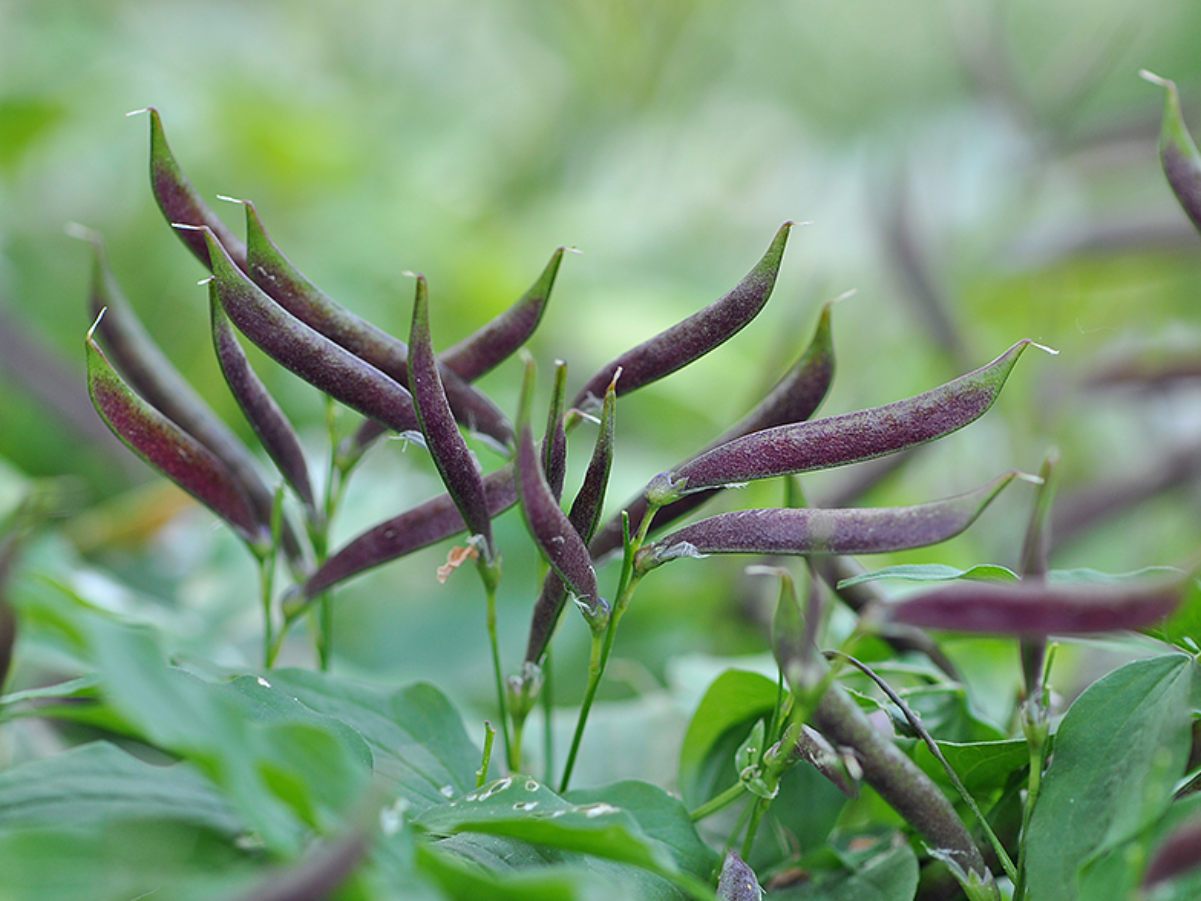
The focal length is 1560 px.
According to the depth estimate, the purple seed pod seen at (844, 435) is 20.3 centimeters from the camera.
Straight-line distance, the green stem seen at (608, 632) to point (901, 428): 4.7 centimeters.
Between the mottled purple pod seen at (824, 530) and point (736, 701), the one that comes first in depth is the mottled purple pod seen at (824, 530).
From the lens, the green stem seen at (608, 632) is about 21.0 centimeters away.
